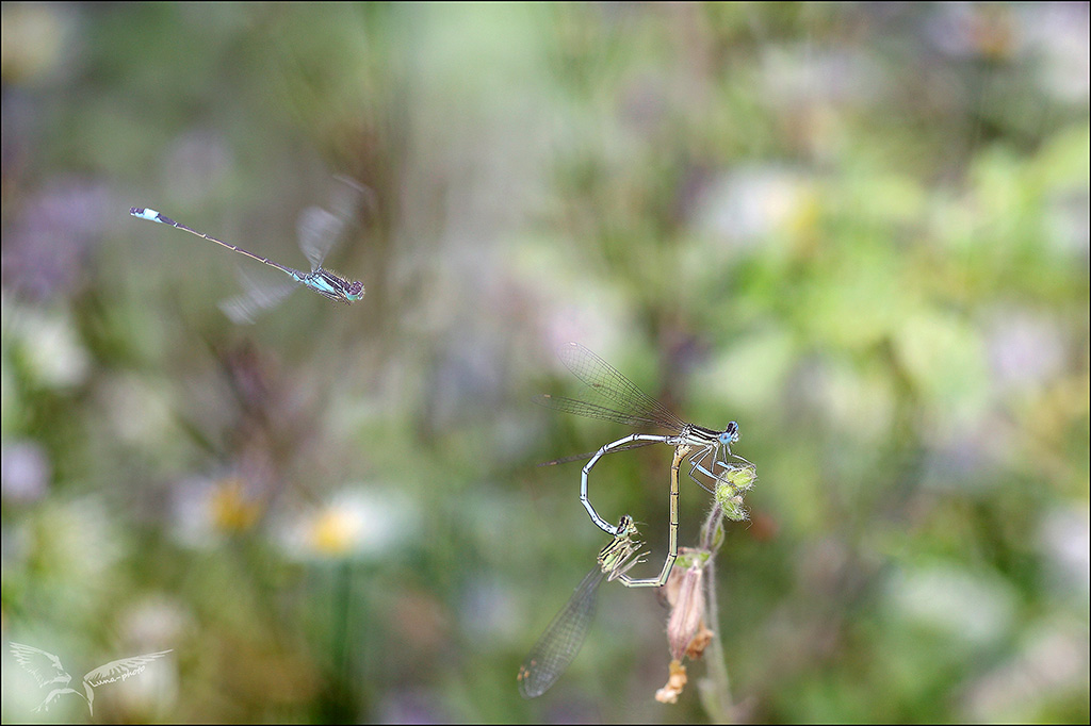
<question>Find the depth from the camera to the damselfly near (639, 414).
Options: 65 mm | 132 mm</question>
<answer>132 mm</answer>
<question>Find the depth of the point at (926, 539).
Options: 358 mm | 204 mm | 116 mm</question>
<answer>204 mm</answer>
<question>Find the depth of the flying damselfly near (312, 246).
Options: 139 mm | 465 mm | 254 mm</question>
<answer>139 mm</answer>
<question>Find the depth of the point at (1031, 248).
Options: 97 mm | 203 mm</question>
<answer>203 mm</answer>
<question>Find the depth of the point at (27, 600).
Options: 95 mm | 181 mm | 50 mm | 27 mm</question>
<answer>181 mm</answer>
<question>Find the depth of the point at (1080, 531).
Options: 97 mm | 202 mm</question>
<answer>202 mm</answer>
